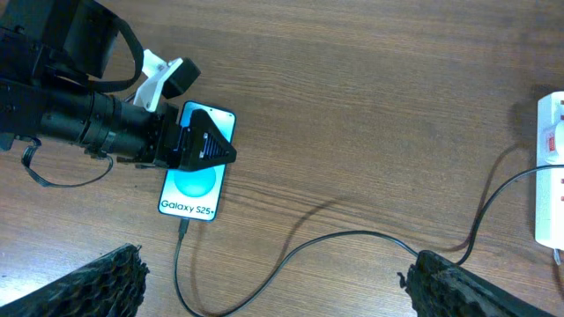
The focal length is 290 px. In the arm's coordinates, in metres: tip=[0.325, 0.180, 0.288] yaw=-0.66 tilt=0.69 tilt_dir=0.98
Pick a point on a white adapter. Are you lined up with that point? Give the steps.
White adapter: pixel (549, 228)
Going straight down, the gripper lands at: (293, 240)
Offset right in the image ≈ 0.315 m
Offset up in the image ≈ 0.017 m
Image right, in the arm's axes = (cos(yaw), sin(yaw)) = (cos(-0.66), sin(-0.66)) = (0.790, -0.613)
Image up, in the arm's axes = (-sin(yaw), cos(yaw)) = (0.613, 0.790)
Move = offset right × image right + offset up × image up = 0.315 × (0.790, -0.613) + 0.017 × (0.613, 0.790) = (0.259, -0.180) m
Goal = tip + move = (0.325, 0.180) + (0.259, -0.180) = (0.584, 0.000) m
Length of the move = √(0.259² + (-0.180)²) = 0.315 m
Lined up (within 0.02 m)? 0.315 ≥ 0.02, so no
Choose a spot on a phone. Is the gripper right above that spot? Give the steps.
Phone: pixel (190, 193)
Going straight down, the gripper lands at: (293, 240)
Offset right in the image ≈ -0.140 m
Offset up in the image ≈ 0.062 m
Image right, in the arm's axes = (cos(yaw), sin(yaw)) = (cos(-0.66), sin(-0.66)) = (0.790, -0.613)
Image up, in the arm's axes = (-sin(yaw), cos(yaw)) = (0.613, 0.790)
Move = offset right × image right + offset up × image up = -0.140 × (0.790, -0.613) + 0.062 × (0.613, 0.790) = (-0.073, 0.135) m
Goal = tip + move = (0.325, 0.180) + (-0.073, 0.135) = (0.252, 0.315) m
Length of the move = √((-0.073)² + 0.135²) = 0.153 m
Lined up (within 0.02 m)? 0.153 ≥ 0.02, so no
